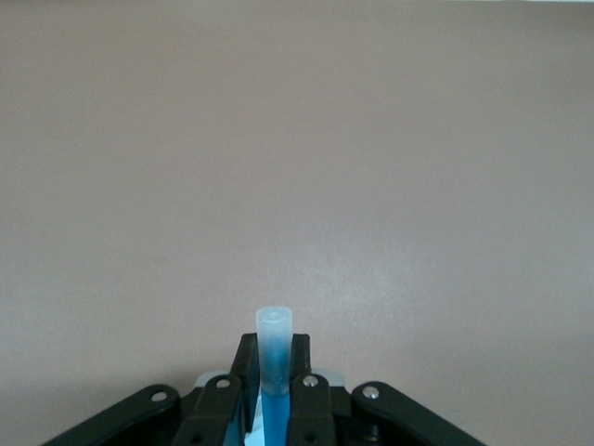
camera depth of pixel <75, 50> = 37.3 centimeters
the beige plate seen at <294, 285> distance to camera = Not found
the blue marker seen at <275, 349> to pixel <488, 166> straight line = 32.6 centimeters
